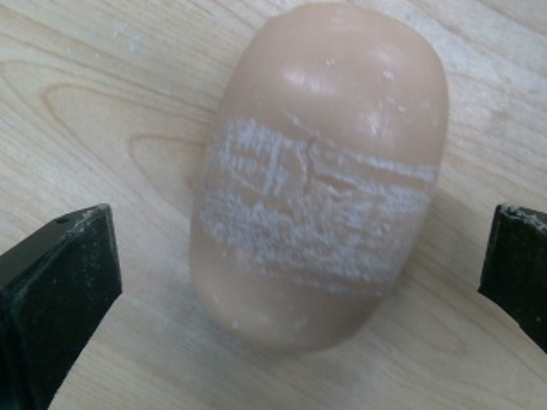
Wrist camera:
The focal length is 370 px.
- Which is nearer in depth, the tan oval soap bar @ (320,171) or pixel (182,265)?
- the tan oval soap bar @ (320,171)
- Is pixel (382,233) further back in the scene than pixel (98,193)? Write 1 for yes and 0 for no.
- 0
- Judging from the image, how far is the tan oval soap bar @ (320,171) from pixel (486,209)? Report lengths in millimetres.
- Estimated: 64 mm.
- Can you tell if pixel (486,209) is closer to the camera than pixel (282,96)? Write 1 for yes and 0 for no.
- 0
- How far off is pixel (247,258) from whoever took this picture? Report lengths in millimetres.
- The depth is 82 mm.
